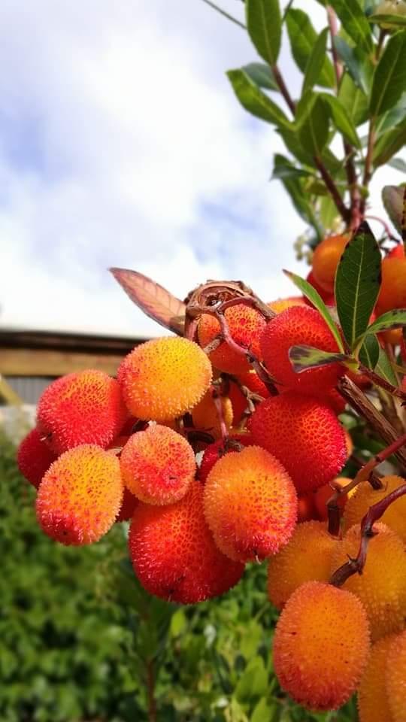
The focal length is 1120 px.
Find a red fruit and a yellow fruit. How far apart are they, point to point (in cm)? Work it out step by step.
Red fruit: pixel (179, 552), depth ≈ 23.5 cm
Yellow fruit: pixel (320, 646), depth ≈ 21.7 cm
Gap in the image plane ≈ 3.2 cm
Depth gap = 23.5 − 21.7 = 1.8 cm
Total distance = √(gap in the image plane² + depth gap²) = √(3.2² + 1.8²) = 3.7 cm
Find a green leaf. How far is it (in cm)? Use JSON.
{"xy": [357, 283], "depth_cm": 24.0}
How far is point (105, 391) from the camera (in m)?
0.253
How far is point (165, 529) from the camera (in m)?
0.236
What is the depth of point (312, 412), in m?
0.238
